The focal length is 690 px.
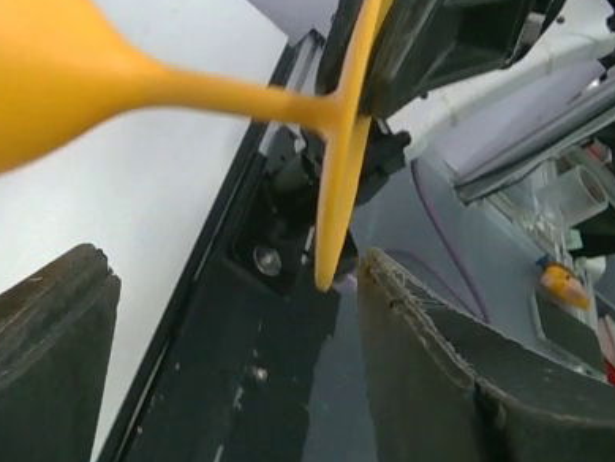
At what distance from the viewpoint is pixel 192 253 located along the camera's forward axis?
567mm

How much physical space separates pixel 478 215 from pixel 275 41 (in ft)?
1.188

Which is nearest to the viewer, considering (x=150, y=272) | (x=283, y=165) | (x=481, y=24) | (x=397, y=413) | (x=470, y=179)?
(x=397, y=413)

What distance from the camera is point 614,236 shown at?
1674 millimetres

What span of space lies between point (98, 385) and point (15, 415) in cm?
4.7

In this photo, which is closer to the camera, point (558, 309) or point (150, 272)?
point (150, 272)

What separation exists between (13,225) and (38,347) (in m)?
0.404

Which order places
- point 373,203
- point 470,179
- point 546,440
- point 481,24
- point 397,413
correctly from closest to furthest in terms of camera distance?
point 546,440, point 397,413, point 481,24, point 373,203, point 470,179

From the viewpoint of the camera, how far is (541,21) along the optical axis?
0.747 ft

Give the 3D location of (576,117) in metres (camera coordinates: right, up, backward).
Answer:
(0.320, 0.137, -0.839)

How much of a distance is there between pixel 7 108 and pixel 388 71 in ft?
0.288

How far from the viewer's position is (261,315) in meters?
0.580

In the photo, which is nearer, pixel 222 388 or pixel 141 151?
pixel 222 388

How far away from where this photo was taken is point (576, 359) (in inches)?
36.46

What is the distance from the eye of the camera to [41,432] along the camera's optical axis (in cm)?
10.0

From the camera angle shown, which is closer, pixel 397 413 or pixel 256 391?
pixel 397 413

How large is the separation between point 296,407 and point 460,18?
0.414 metres

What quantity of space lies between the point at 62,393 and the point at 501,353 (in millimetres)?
68

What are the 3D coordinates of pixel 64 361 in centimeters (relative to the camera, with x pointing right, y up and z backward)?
(-4.0, -2.1, -11.1)

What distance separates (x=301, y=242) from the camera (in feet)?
2.126

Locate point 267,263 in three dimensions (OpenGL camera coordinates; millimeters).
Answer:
(-37, -28, -610)

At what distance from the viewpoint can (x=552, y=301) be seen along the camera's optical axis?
95.6 cm

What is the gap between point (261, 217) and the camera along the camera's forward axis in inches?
24.76
